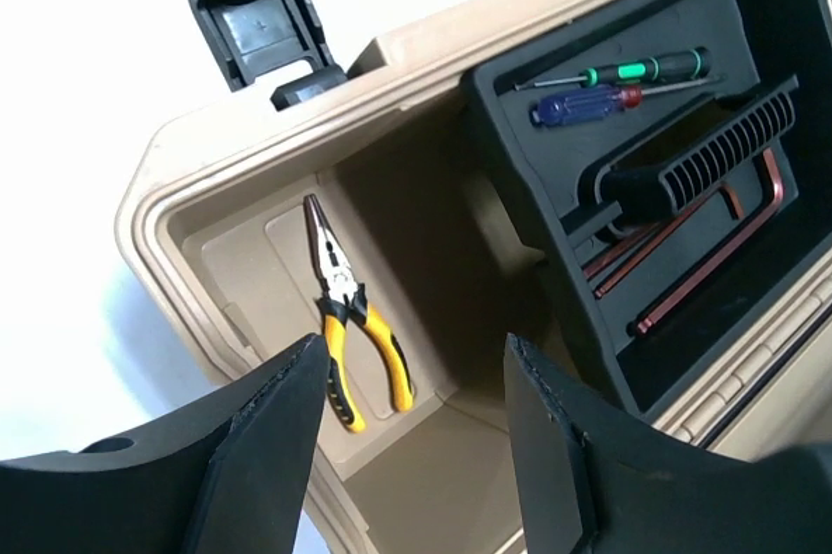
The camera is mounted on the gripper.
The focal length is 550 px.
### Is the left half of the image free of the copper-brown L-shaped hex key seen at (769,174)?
Yes.

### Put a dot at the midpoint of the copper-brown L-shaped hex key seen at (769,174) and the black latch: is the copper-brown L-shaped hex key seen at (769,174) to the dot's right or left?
Right.

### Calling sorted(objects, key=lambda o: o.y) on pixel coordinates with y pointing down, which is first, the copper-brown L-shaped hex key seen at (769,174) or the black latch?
The black latch.

